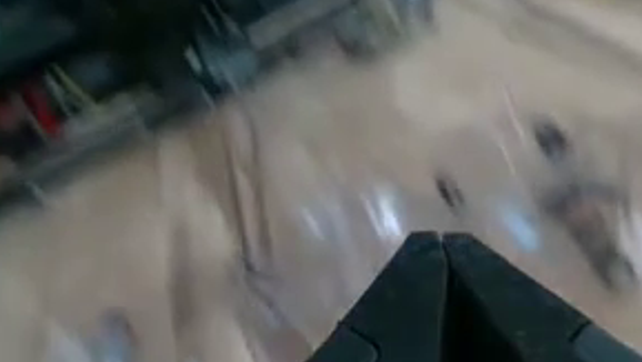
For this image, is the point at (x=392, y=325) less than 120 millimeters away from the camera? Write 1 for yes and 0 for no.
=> 1
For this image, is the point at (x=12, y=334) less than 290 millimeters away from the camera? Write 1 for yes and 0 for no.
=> 0
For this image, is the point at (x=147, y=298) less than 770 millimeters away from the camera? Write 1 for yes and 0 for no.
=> 1
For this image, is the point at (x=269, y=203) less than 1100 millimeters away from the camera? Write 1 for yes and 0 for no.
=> 1
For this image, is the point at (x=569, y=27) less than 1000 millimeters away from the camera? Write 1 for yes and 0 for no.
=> 1
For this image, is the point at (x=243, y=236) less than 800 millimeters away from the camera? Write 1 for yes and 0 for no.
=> 1
